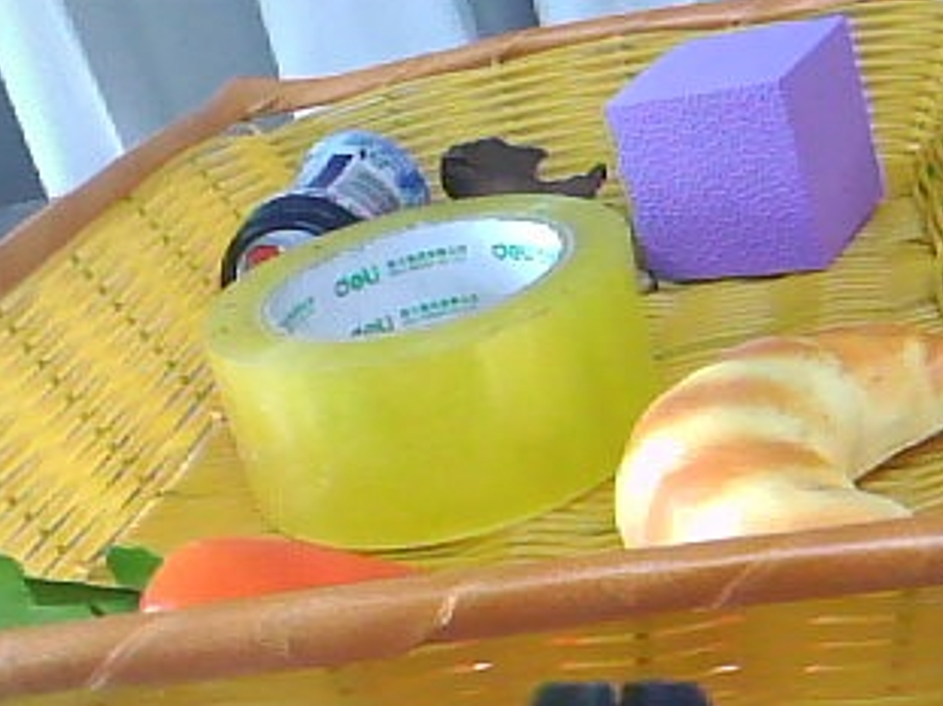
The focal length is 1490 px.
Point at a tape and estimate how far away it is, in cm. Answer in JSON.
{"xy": [435, 365], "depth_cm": 33.8}
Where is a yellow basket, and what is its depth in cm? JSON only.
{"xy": [568, 601], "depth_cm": 19.2}
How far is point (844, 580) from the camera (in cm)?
18.8
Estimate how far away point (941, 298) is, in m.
0.418
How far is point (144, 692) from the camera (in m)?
0.205
